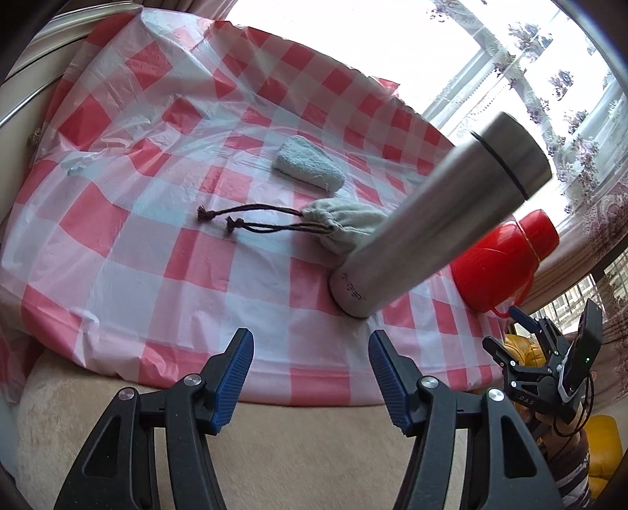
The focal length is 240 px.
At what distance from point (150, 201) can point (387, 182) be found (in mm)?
452

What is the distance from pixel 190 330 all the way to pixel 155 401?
0.324ft

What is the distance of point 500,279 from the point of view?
0.32 meters

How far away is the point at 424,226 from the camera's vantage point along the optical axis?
0.15 m

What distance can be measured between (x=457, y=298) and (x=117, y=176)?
1.687ft

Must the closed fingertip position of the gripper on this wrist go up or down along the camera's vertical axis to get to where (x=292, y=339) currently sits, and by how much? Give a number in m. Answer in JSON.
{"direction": "down", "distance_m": 0.022}

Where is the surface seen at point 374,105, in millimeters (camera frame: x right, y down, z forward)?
(157, -402, 475)

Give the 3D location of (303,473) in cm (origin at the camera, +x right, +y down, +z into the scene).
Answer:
(-0.4, 14.9, 13.1)

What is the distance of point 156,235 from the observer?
0.18m

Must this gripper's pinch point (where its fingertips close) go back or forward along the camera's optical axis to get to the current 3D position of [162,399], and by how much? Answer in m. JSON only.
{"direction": "back", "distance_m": 0.064}

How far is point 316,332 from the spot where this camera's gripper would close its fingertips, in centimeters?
8.0

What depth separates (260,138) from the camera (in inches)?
13.51

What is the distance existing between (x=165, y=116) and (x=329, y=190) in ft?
0.87

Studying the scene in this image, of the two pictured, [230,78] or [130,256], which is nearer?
[130,256]

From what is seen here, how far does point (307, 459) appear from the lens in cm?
13.9

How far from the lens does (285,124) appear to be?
1.376ft

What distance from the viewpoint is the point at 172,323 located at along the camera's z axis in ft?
0.50

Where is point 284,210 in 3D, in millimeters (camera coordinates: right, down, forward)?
(-26, -63, 248)

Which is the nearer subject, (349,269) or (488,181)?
(488,181)

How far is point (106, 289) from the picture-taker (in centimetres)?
13.6

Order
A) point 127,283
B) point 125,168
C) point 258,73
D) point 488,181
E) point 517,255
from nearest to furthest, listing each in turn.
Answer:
point 488,181 < point 127,283 < point 125,168 < point 517,255 < point 258,73

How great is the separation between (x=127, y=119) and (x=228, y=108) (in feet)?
0.63

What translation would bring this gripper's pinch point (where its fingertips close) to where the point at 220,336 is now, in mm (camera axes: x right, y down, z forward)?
(-66, 14, 36)

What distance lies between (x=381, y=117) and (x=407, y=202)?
1.565ft

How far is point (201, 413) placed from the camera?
0.06m

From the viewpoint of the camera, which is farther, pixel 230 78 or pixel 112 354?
pixel 230 78

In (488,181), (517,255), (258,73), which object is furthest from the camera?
(258,73)
